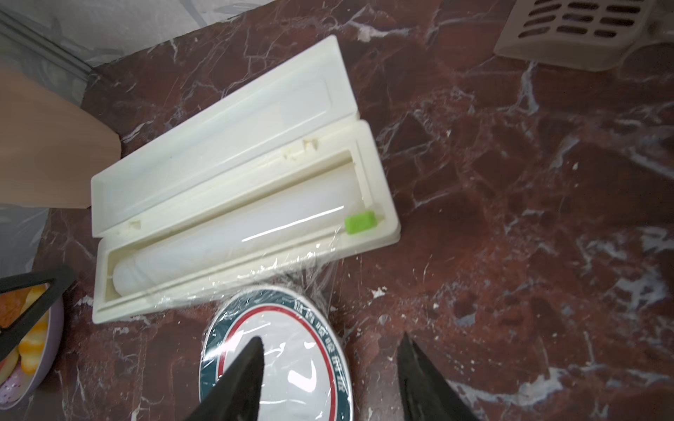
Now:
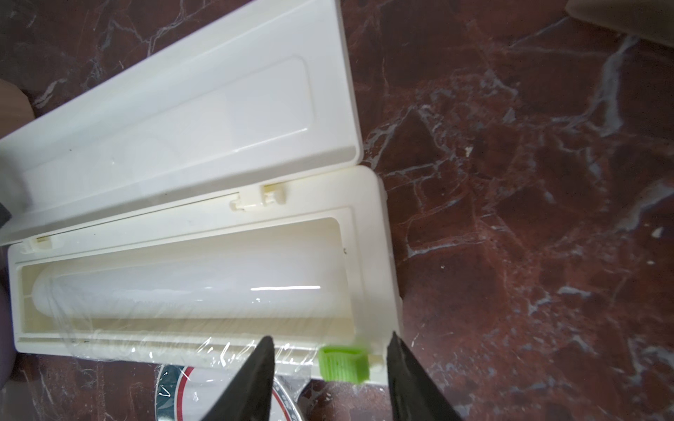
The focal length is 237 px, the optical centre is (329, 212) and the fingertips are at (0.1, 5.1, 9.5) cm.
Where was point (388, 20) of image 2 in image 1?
[389, 65]
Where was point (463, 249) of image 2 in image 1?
[453, 196]
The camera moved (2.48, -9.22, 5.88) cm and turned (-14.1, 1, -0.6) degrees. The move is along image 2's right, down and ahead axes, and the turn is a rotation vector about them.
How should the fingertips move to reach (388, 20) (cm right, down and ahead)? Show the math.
Match in image 1: (389, 65)
Lens distortion: small, but non-square pixels can throw off triangulation
Depth by eye ~ 17.5 cm
Right of the camera ~ 4.4 cm
Down from the camera ~ -13.2 cm
From the fingertips = (right, down, depth) - fingertips = (4.4, -13.2, 17.5) - (0.1, 5.1, 9.5) = (4.3, -18.3, 8.0) cm
Between the fingers? no
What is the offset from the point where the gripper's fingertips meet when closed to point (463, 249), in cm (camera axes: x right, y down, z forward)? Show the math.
Match in image 1: (453, 196)
Lens distortion: small
Without the rotation = (453, 196) rotated by (14.1, -1, 0.6) degrees = (454, 137)
Disparity in y = 137 - 249 = -112 px
Pixels from centre = 137 - 212 = -75 px
Depth = (focal length * move down - pixels from centre * move ahead) / disparity = (237 * (-9.22) - (-75) * 5.88) / (-112) = (-2185.14 - (-441)) / (-112) = -1744.14 / (-112) = 15.6 cm
Right of the camera ~ 8.9 cm
Down from the camera ~ 2.3 cm
From the fingertips = (right, down, depth) - fingertips = (8.9, 2.3, 15.6) - (0.1, 5.1, 9.5) = (8.8, -2.8, 6.1) cm
Between the fingers? no
